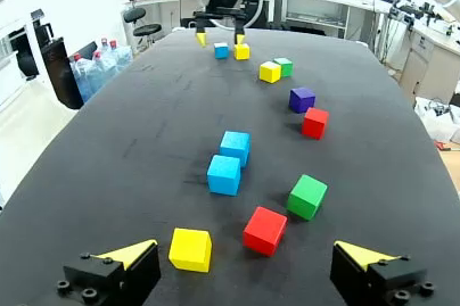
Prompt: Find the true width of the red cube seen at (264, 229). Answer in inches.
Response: 1.2 inches.

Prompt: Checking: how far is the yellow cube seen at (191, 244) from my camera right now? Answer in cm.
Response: 19.2 centimeters.

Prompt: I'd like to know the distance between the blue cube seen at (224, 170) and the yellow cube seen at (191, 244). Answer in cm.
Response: 8.9 centimeters.

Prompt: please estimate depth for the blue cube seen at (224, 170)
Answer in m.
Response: 0.253 meters.

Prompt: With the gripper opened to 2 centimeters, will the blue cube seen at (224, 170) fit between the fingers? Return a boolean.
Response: False

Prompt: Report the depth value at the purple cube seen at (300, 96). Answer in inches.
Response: 14.3 inches.

